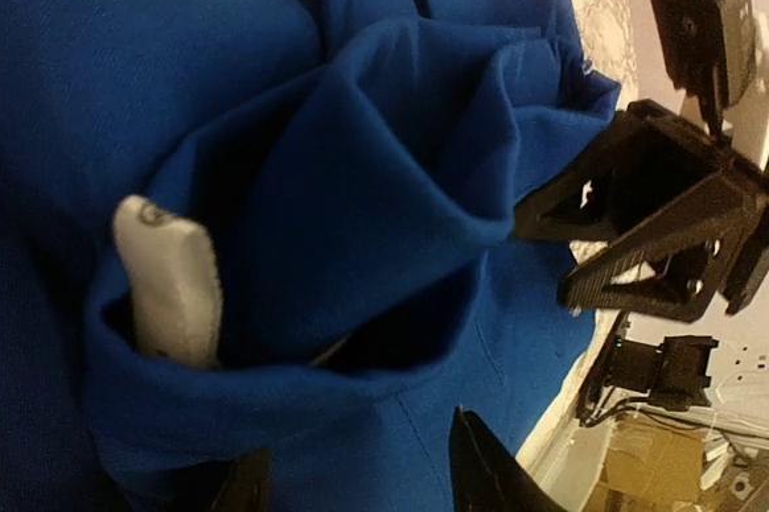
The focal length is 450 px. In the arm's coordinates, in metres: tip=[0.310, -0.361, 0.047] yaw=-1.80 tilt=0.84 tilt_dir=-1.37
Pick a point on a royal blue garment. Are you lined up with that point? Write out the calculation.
Royal blue garment: pixel (353, 112)
Going straight down, the gripper lands at: (280, 389)
Error right in the picture ≈ -0.009 m, after correcting for the viewing angle (in raw pixels, the point is right of the landing spot)
Error up in the picture ≈ 0.070 m
Picture right, in the arm's axes = (cos(yaw), sin(yaw)) = (cos(-1.80), sin(-1.80)) = (-0.227, -0.974)
Picture up, in the arm's axes = (-sin(yaw), cos(yaw)) = (0.974, -0.227)
Move = error right × picture right + error up × picture up = -0.009 × (-0.227, -0.974) + 0.070 × (0.974, -0.227) = (0.070, -0.007) m
Target = tip + move = (0.310, -0.361) + (0.070, -0.007) = (0.380, -0.368) m
Distance to move = √(0.070² + (-0.007)²) = 0.070 m
Lined up (within 0.02 m)? 0.070 ≥ 0.02, so no
